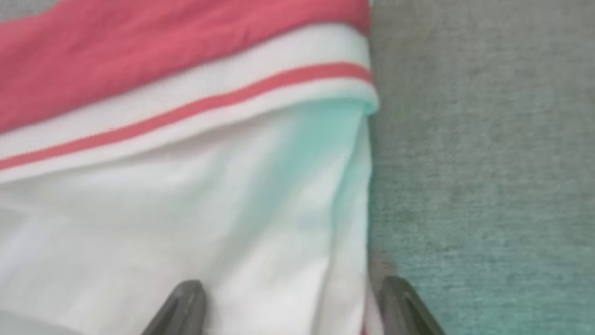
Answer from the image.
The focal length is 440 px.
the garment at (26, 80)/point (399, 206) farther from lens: the garment at (26, 80)
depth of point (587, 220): 3.8 in
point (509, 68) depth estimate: 4.8 in
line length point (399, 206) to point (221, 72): 2.2 in
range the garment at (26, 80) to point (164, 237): 2.6 in
